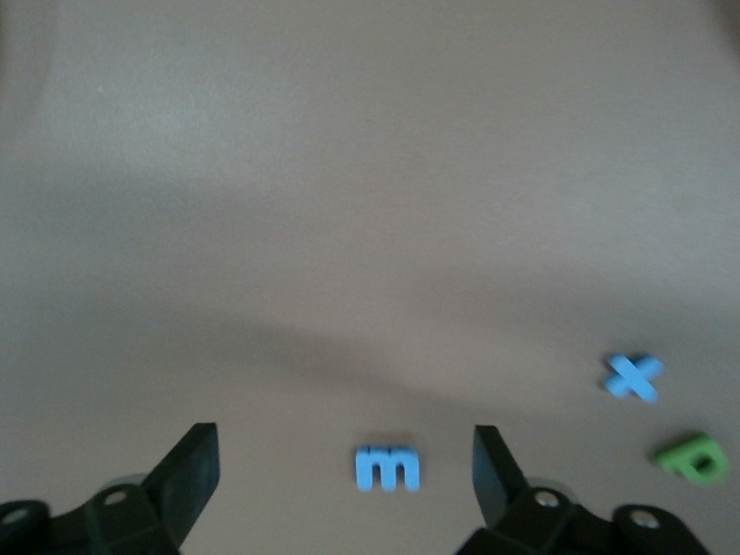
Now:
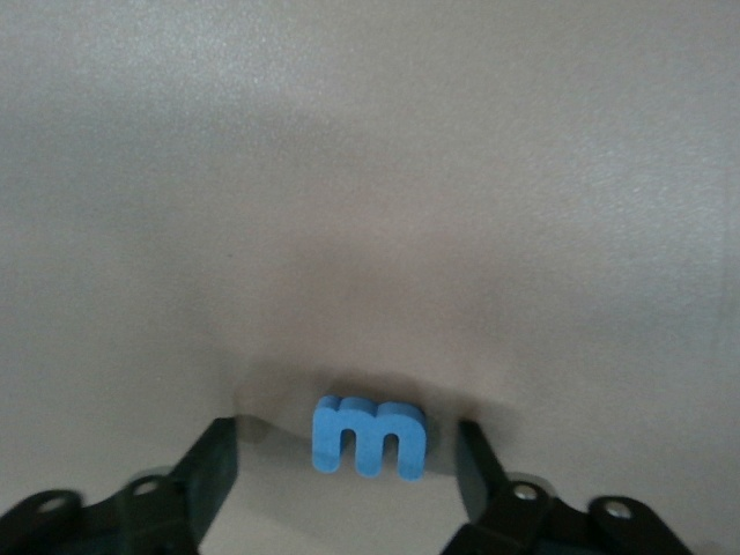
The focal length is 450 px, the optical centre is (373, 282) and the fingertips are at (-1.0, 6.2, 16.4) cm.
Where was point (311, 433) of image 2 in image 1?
[354, 468]
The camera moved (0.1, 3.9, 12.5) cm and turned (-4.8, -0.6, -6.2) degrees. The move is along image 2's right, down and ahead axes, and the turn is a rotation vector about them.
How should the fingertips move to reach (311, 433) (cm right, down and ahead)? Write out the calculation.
In image 1: (354, 468)
Lens distortion: small
Without the rotation = (354, 468) rotated by (4.8, 0.6, 6.2) degrees = (342, 422)
Parallax in x = 342 - 311 = 31 px
Pixels from centre = 342 - 373 = -31 px
Depth = (focal length * move right - pixels from centre * move ahead) / parallax = (450 * 0.1 - (-31) * 12.5) / 31 = (45 - (-387.5)) / 31 = 432.5 / 31 = 14.0 cm
Right of the camera = (x - centre x) * depth / focal length = (311 - 373) * 14.0 / 450 = -1.9 cm
Down from the camera = (y - centre y) * depth / focal length = (433 - 282) * 14.0 / 450 = 4.7 cm
Offset = (right, down, depth) - fingertips = (-1.9, 4.7, 14.0) - (-1.0, 6.2, 16.4) = (-0.9, -1.5, -2.4) cm
Between the fingers? maybe
